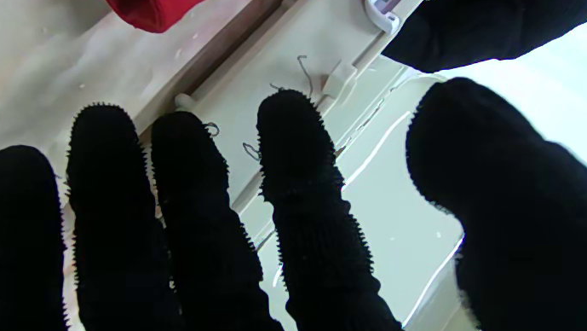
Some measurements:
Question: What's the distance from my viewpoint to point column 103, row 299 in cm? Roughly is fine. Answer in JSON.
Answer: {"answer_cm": 9}

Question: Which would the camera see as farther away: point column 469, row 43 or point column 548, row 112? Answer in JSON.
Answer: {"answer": "point column 548, row 112"}

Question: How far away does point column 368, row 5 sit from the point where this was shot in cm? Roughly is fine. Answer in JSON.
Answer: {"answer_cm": 23}

